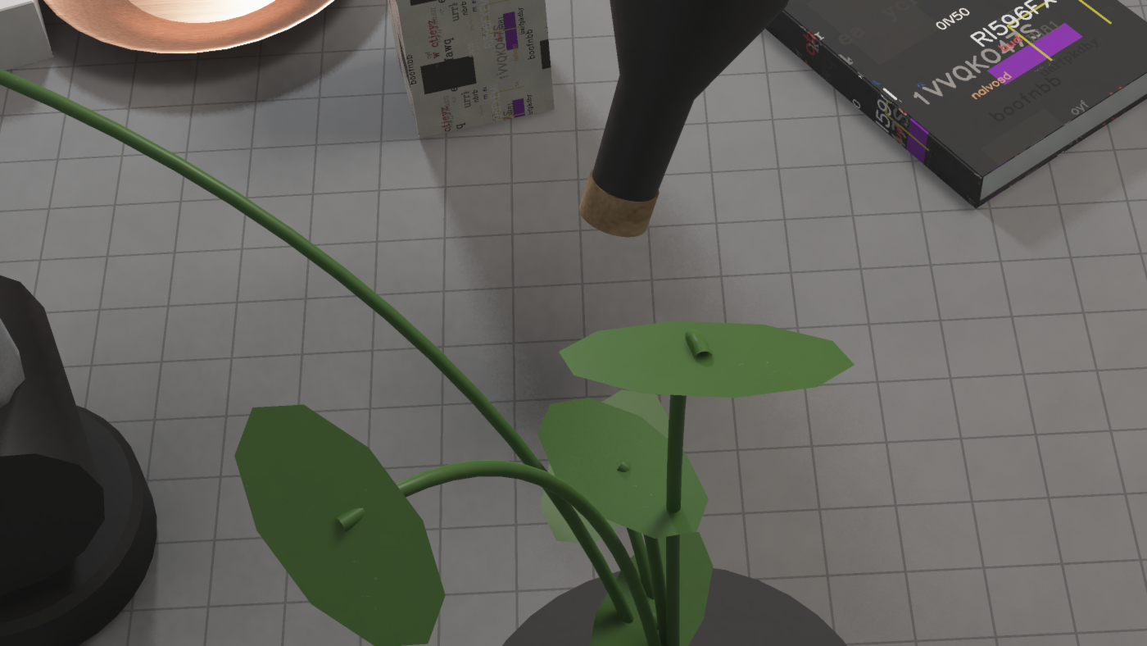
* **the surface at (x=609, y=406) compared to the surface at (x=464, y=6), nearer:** surface at (x=609, y=406)
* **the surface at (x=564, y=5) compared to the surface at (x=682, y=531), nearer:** surface at (x=682, y=531)
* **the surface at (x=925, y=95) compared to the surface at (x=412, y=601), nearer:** surface at (x=412, y=601)
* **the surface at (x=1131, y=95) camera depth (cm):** 102
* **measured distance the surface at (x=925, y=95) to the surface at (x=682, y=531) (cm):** 52
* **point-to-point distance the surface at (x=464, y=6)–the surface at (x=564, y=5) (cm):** 13
